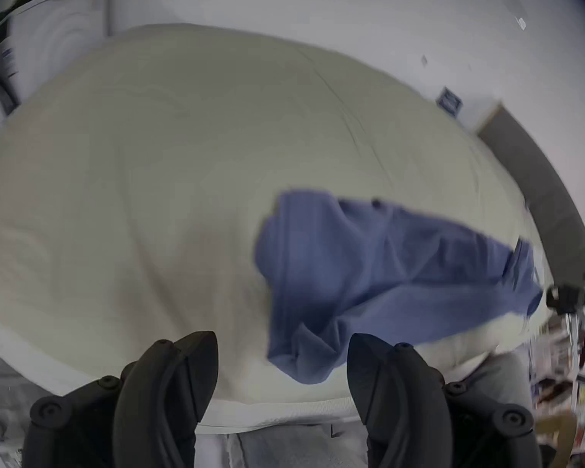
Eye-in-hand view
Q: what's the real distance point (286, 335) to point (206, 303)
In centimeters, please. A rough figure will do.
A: 7 cm
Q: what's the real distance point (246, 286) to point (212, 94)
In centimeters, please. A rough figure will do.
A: 28 cm
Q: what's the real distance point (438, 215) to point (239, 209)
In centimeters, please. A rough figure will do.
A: 31 cm
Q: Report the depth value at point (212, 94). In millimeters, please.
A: 267 mm
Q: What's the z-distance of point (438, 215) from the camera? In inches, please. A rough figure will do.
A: 12 in
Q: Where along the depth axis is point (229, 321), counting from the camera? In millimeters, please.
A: 149 mm
